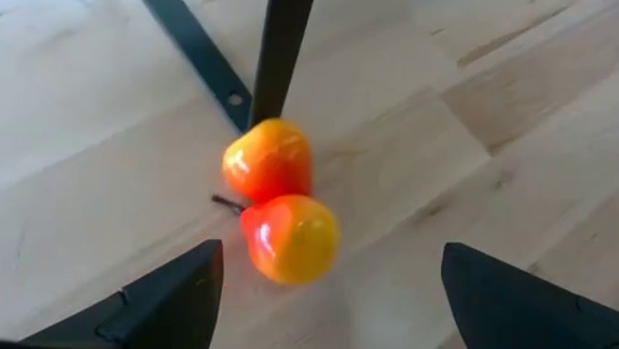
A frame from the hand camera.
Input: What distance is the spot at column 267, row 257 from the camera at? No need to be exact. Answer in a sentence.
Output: The camera sees the spot at column 267, row 257 at a depth of 0.13 meters.
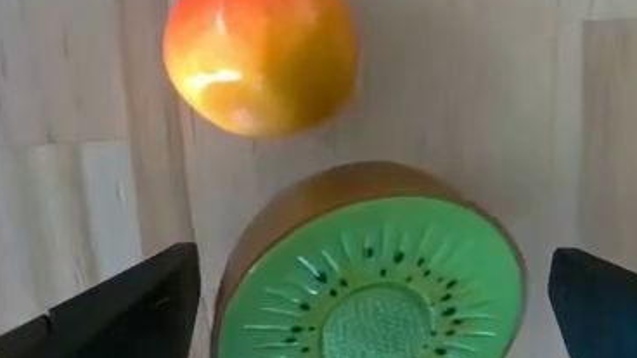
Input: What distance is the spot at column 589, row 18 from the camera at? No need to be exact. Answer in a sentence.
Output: The camera sees the spot at column 589, row 18 at a depth of 0.11 meters.
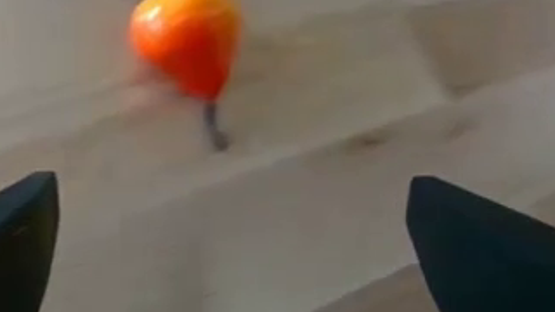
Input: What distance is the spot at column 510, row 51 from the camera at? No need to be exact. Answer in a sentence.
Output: The camera sees the spot at column 510, row 51 at a depth of 0.24 meters.
